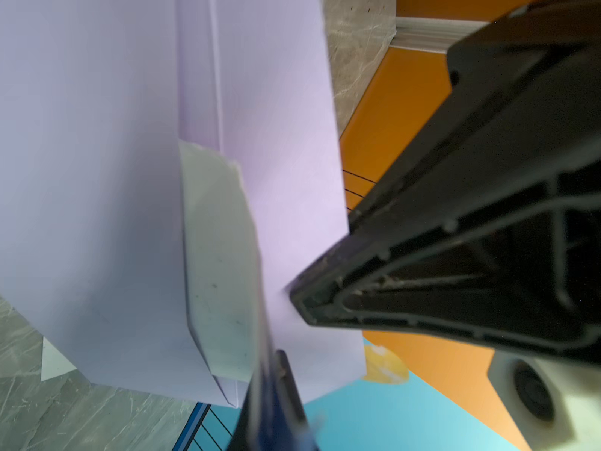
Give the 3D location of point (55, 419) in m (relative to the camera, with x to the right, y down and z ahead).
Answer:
(-0.275, 0.203, 0.257)

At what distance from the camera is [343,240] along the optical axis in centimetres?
6.8

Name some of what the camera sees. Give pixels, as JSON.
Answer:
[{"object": "pale grey sheet", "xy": [221, 253]}, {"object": "lilac envelope", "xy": [76, 176]}]

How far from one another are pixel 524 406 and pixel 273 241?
122 millimetres

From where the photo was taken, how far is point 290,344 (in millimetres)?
93

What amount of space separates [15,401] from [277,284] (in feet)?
1.07

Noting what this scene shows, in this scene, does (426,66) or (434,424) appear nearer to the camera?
(434,424)

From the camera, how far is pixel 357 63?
516 mm

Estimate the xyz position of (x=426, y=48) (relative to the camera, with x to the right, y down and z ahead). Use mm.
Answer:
(291, -389, 623)

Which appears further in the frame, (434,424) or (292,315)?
(434,424)

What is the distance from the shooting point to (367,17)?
1.552 feet

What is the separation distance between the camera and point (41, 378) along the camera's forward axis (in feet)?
0.73

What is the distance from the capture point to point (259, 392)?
0.07m

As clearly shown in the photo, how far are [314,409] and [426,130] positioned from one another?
1.851 ft

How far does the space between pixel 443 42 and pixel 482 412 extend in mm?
680

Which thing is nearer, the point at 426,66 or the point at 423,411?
the point at 423,411

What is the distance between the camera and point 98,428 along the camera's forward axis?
316mm

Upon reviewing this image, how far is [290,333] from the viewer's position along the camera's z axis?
0.294 ft
